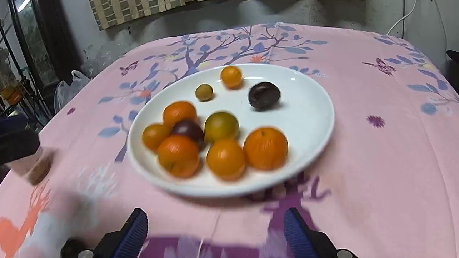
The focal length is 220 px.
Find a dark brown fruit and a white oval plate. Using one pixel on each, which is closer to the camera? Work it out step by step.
Dark brown fruit: pixel (264, 95), depth ≈ 26.8 cm
White oval plate: pixel (318, 110), depth ≈ 24.0 cm
Compare the depths: 24.0 < 26.8
Closer to the camera: white oval plate
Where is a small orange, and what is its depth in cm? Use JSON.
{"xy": [230, 76], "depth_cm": 31.9}
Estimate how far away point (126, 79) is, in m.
0.488
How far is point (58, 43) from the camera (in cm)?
109.5
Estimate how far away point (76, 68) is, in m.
1.310
